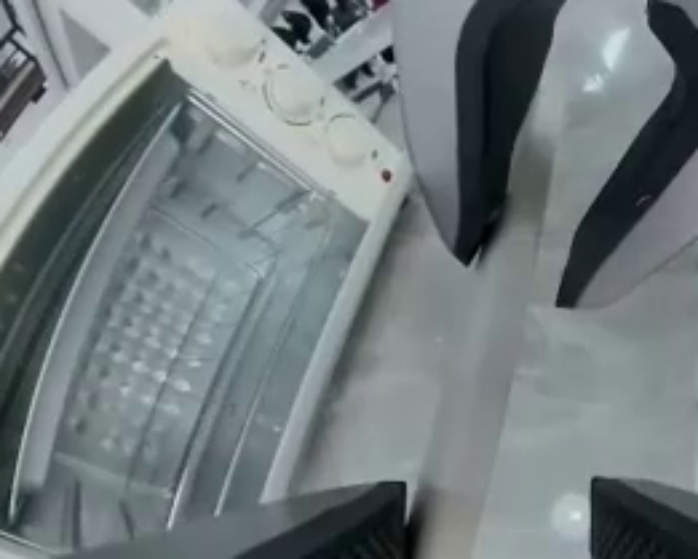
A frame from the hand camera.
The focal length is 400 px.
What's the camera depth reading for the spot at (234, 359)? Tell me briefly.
Estimated at 50.2cm.
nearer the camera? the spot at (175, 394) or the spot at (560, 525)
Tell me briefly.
The spot at (560, 525), it seems.
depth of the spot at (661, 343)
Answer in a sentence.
I'd say 14.2cm.
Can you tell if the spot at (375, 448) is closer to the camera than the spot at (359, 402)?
Yes
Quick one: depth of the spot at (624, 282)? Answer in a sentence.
That's 10.2cm.
